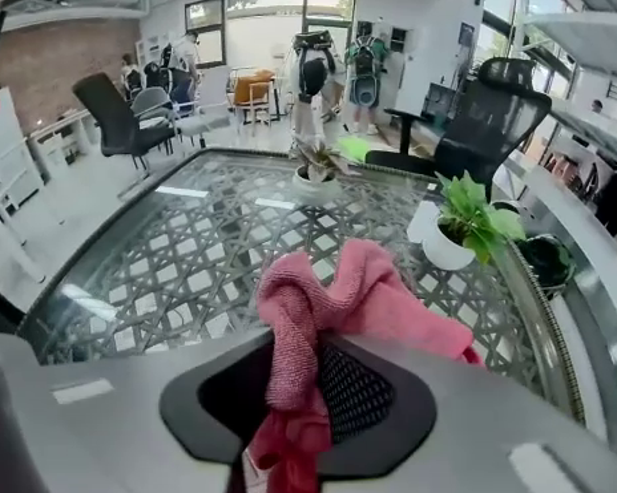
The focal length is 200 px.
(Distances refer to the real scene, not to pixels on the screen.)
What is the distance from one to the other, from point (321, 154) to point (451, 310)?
0.762 feet

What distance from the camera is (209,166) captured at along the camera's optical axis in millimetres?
345

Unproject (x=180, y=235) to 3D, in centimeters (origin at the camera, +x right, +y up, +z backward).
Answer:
(-16.0, 1.2, -22.4)

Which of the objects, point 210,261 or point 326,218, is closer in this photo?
point 210,261

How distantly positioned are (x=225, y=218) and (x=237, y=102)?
276.3cm

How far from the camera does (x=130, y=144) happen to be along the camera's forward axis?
38.11 inches

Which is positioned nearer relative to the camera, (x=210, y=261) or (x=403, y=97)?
(x=210, y=261)

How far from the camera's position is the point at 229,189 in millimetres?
301

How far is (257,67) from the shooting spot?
3106 mm

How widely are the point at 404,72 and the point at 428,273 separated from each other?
406.5 cm

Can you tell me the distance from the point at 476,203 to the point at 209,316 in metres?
0.269

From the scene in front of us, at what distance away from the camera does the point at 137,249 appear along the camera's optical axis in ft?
0.655

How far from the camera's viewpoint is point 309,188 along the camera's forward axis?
23.7 centimetres

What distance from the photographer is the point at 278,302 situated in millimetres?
98

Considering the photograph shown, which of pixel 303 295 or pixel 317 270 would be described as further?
pixel 317 270

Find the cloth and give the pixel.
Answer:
[335,293]

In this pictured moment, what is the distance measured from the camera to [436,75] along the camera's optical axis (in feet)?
8.022

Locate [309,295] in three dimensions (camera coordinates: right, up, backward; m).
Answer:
(0.000, -0.025, -0.099)
